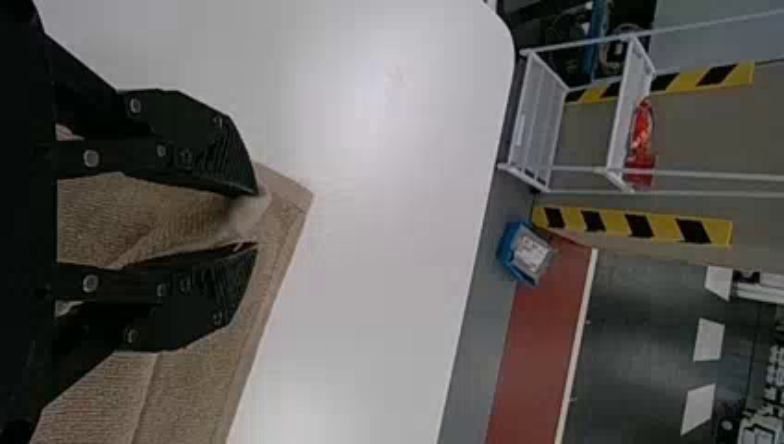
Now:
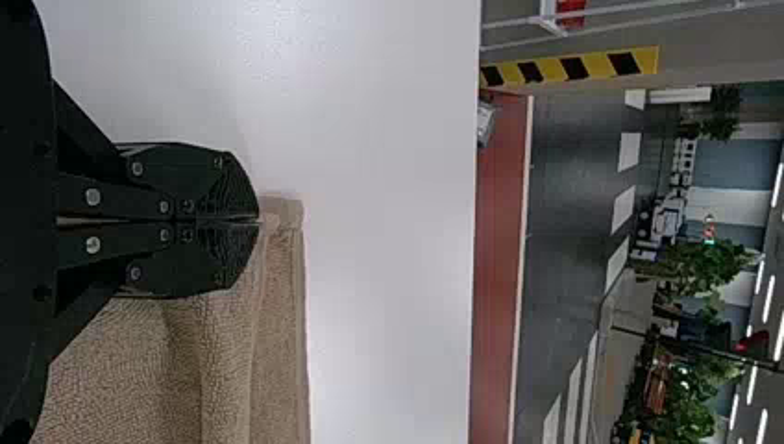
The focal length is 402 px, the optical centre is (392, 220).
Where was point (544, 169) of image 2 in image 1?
[601, 329]
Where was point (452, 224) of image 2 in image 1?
[441, 278]
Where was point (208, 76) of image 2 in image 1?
[240, 50]
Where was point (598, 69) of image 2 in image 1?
[664, 231]
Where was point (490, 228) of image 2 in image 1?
[530, 376]
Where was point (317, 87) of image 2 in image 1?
[331, 95]
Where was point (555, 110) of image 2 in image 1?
[621, 271]
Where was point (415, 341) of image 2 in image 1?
[370, 383]
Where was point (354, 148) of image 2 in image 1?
[352, 158]
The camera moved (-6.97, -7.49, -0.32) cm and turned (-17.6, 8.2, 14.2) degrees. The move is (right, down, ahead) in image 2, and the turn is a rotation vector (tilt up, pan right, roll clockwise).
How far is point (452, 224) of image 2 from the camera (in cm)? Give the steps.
In image 1: (441, 278)
Lens distortion: small
Without the rotation = (441, 278) rotated by (17.6, -8.2, -14.2) degrees = (381, 148)
Shift in y = 148 - 224 = -76 px
Pixels from centre = 148 - 220 = -72 px
Depth = (focal length · move down - pixels from centre · move ahead) / shift = (402 · (-7.49) - (-72) · (-0.32)) / (-76) = (-3010.98 - 23.04) / (-76) = -3034.02 / (-76) = 39.9 cm
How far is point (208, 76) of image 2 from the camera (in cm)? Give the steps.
In image 1: (240, 50)
Lens distortion: small
Without the rotation = (240, 50) rotated by (17.6, -8.2, -14.2) degrees = (63, -78)
Shift in y = -78 - 76 = -154 px
Pixels from centre = -78 - 220 = -298 px
Depth = (focal length · move down - pixels from centre · move ahead) / shift = (402 · (-7.49) - (-298) · (-0.32)) / (-154) = (-3010.98 - 95.36) / (-154) = -3106.34 / (-154) = 20.2 cm
